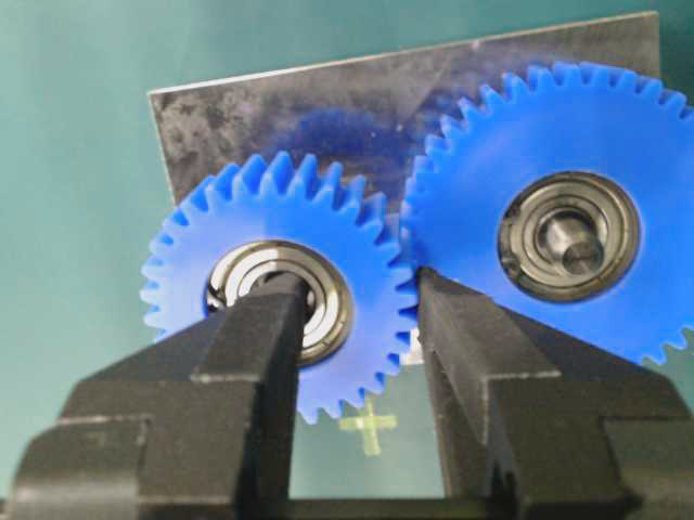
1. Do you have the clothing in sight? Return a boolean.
false
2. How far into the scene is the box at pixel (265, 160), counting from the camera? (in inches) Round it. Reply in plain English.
I can't tell, because I don't see any box.
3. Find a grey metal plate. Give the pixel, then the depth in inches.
(324, 108), 8 inches
